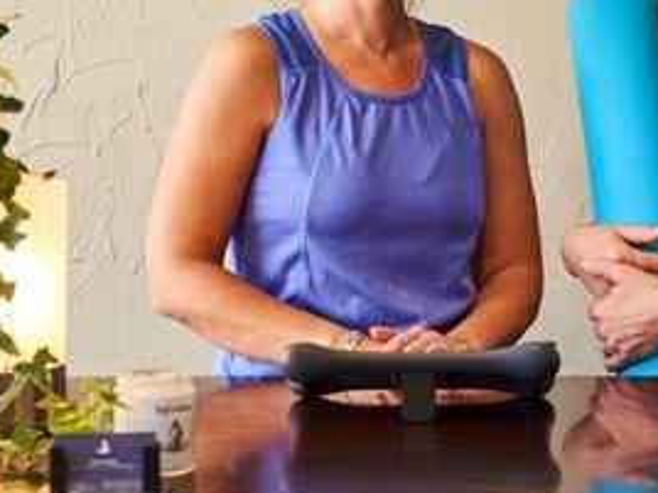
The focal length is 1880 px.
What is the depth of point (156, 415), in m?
1.516
